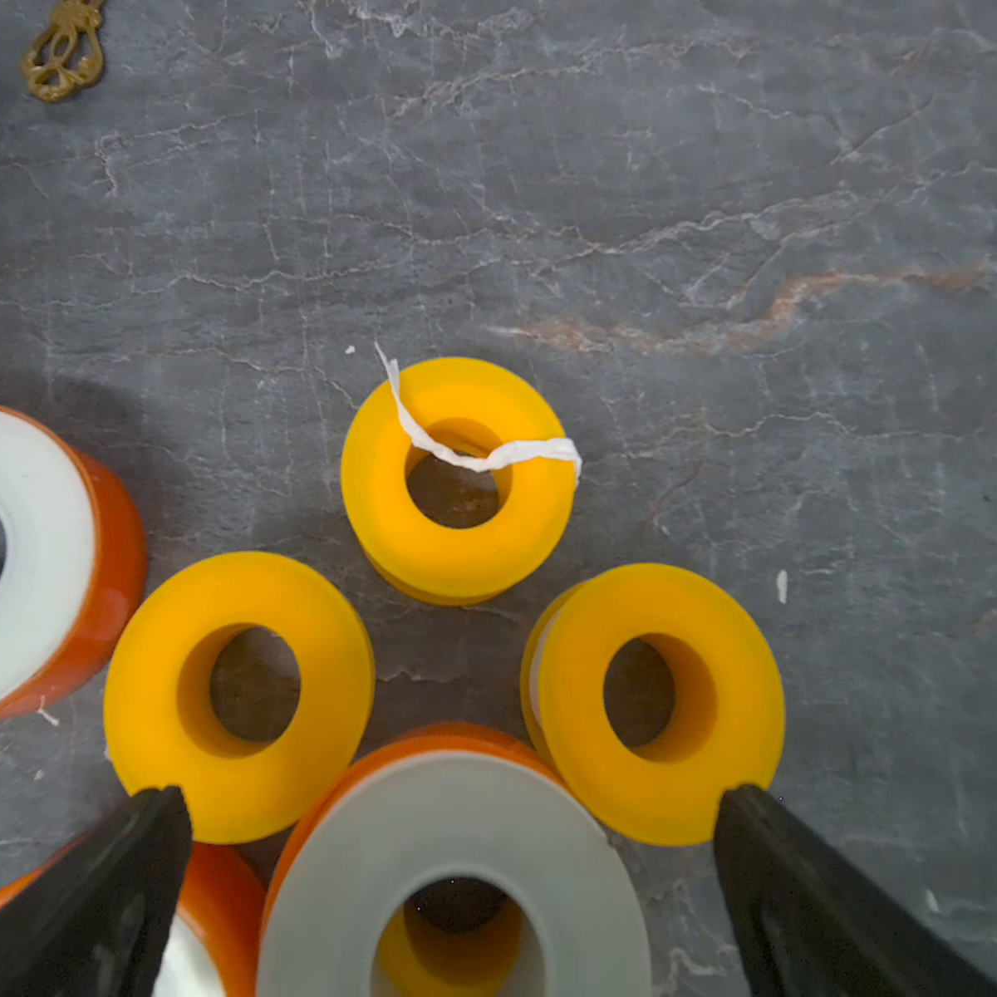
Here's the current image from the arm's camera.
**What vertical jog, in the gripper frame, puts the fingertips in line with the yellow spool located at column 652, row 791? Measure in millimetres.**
23 millimeters down.

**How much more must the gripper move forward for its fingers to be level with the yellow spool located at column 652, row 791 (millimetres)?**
About 22 millimeters.

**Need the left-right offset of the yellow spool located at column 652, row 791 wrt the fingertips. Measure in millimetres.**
45 millimeters to the right.

